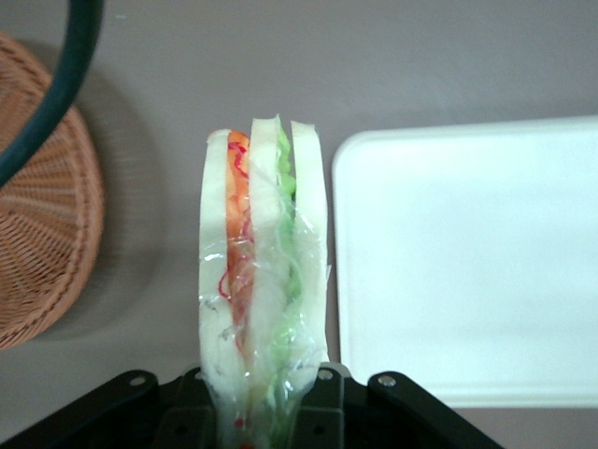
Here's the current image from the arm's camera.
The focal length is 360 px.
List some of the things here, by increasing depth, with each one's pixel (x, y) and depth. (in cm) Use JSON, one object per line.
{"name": "white tray", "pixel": [467, 256], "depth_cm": 33.7}
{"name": "brown wicker basket", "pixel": [51, 213], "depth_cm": 34.4}

